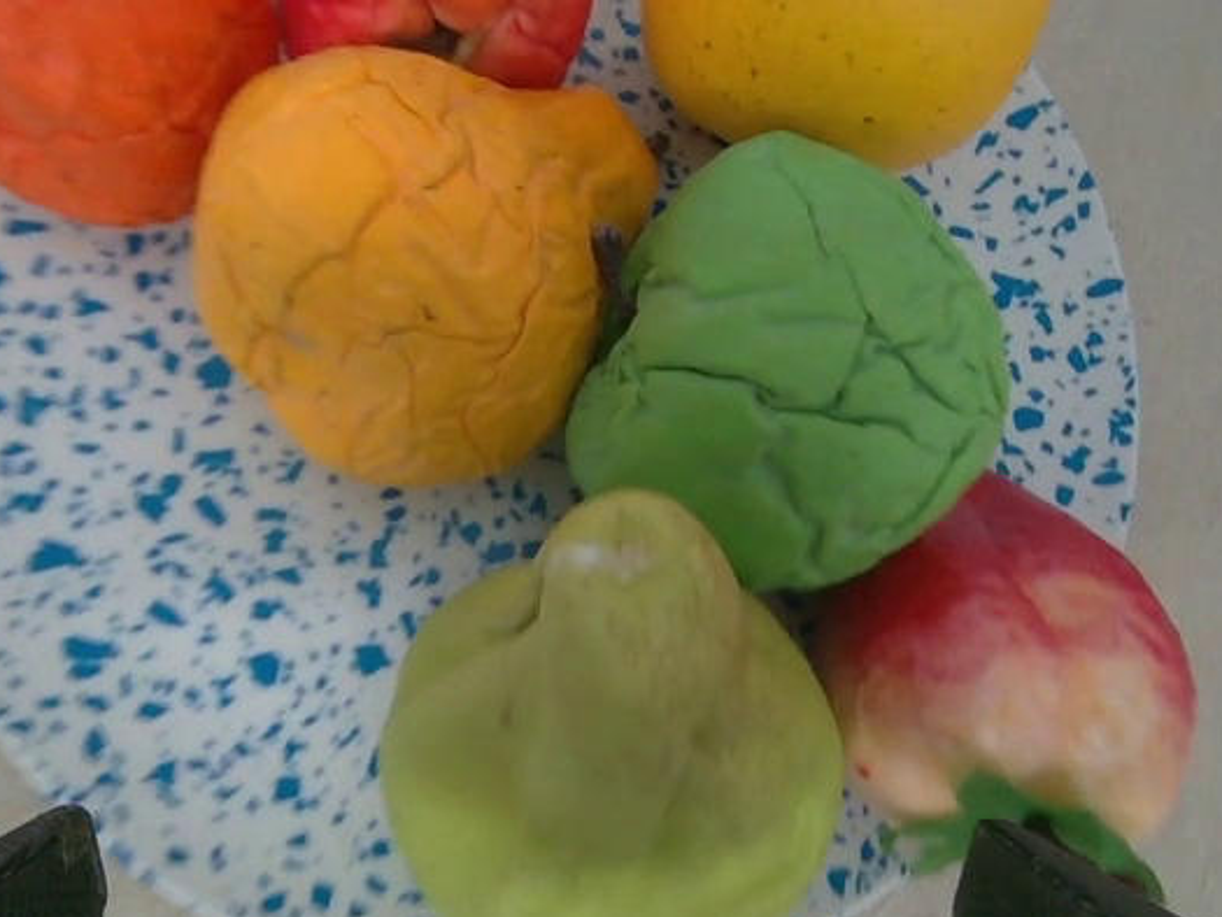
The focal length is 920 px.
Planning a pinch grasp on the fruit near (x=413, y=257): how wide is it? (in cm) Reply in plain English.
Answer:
The fruit near (x=413, y=257) is approximately 6.2 cm in width.
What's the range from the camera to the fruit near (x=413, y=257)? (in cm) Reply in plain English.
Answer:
The distance between the lens and the fruit near (x=413, y=257) is 12.5 cm.
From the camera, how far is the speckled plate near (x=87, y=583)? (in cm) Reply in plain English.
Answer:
In camera coordinates, the speckled plate near (x=87, y=583) has a depth of 17.2 cm.
